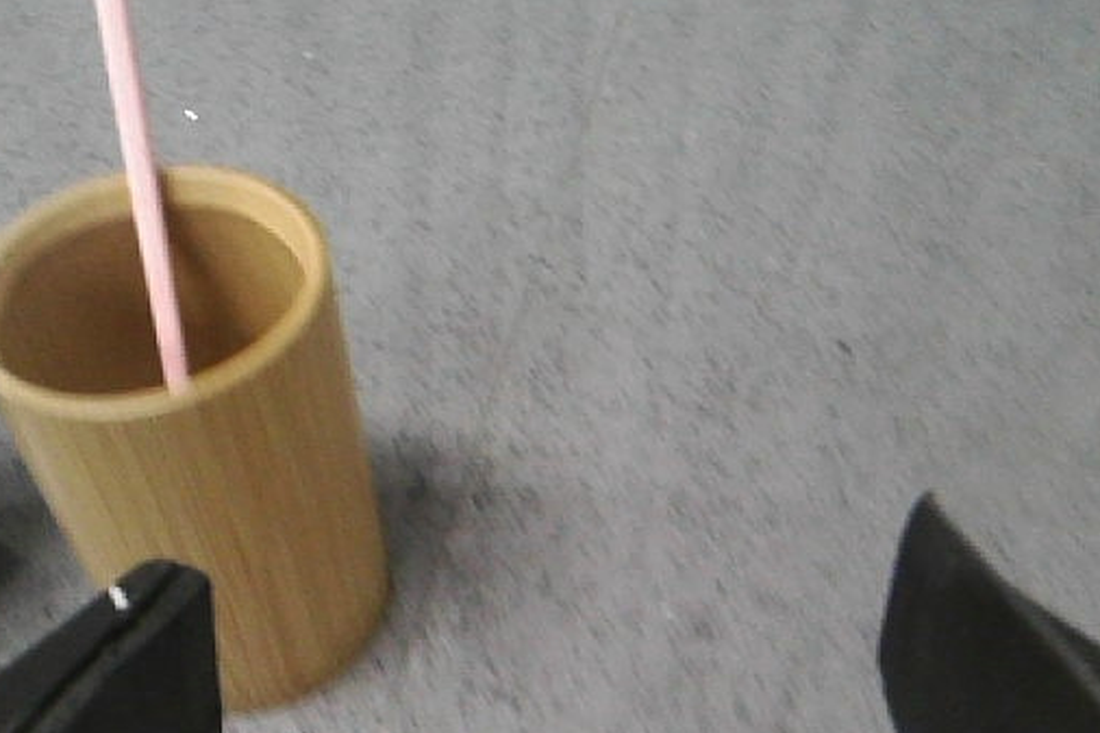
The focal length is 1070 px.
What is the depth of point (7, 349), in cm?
24.6
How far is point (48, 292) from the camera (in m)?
0.27
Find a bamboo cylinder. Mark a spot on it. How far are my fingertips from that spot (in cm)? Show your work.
Where the fingertips would meet: pixel (548, 630), depth ≈ 11.7 cm
Bamboo cylinder: pixel (235, 479), depth ≈ 24.0 cm
Forward = object depth - fingertip depth = 24.0 - 11.7 = 12.3 cm
Right of the fingertips ≈ -6.7 cm
Down from the fingertips ≈ 0.0 cm
Straight-line distance = √(forward² + right² + down²) = √(12.3² + (-6.7)² + 0.0²) = 14.0 cm
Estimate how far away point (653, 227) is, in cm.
45.8
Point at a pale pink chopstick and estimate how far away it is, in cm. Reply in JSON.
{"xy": [109, 11], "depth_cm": 25.6}
